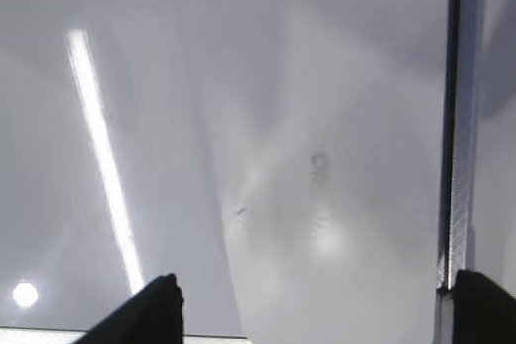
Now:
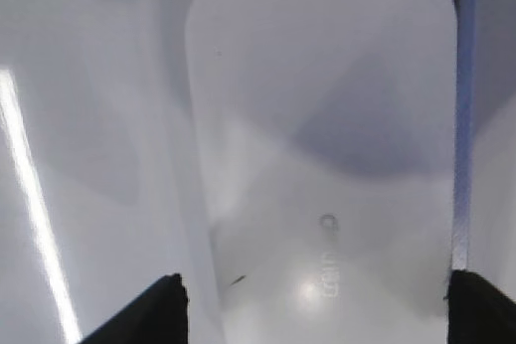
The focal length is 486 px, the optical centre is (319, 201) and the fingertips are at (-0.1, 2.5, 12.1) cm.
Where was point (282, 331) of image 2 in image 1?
[282, 264]
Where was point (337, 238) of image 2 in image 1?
[329, 178]
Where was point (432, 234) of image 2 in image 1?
[423, 183]
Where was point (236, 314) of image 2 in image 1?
[239, 244]
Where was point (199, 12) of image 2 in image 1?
out of view
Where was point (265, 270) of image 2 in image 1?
[266, 206]
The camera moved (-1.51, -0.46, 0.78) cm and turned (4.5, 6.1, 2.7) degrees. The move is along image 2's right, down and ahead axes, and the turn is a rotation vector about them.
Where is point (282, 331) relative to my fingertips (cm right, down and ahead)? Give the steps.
In image 1: (282, 264)
Lens distortion: small
With the camera's turn undone = (282, 264) rotated by (-4.5, -6.1, -2.7) degrees = (232, 307)
Disparity in x = 232 - 282 = -50 px
Pixels from centre = 232 - 319 = -87 px
Depth = (focal length · move right - pixels from centre · move ahead) / disparity = (486 · (-1.51) - (-87) · 0.78) / (-50) = (-733.86 - (-67.86)) / (-50) = -666 / (-50) = 13.3 cm
Right of the camera = (x - centre x) · depth / focal length = (282 - 319) · 13.3 / 486 = -1.0 cm
Down from the camera = (y - centre y) · depth / focal length = (331 - 201) · 13.3 / 486 = 3.6 cm
Offset = (right, down, depth) - fingertips = (-1.0, 3.6, 13.3) - (-0.1, 2.5, 12.1) = (-0.9, 1.1, 1.2) cm
Between the fingers? maybe
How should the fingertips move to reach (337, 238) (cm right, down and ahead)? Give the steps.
In image 1: (329, 178)
Lens distortion: small
With the camera's turn undone = (329, 178) rotated by (-4.5, -6.1, -2.7) degrees = (277, 217)
Disparity in x = 277 - 337 = -60 px
Pixels from centre = 277 - 319 = -42 px
Depth = (focal length · move right - pixels from centre · move ahead) / disparity = (486 · (-1.51) - (-42) · 0.78) / (-60) = (-733.86 - (-32.76)) / (-60) = -701.1 / (-60) = 11.7 cm
Right of the camera = (x - centre x) · depth / focal length = (337 - 319) · 11.7 / 486 = 0.4 cm
Down from the camera = (y - centre y) · depth / focal length = (238 - 201) · 11.7 / 486 = 0.9 cm
Offset = (right, down, depth) - fingertips = (0.4, 0.9, 11.7) - (-0.1, 2.5, 12.1) = (0.5, -1.6, -0.4) cm
Between the fingers? maybe
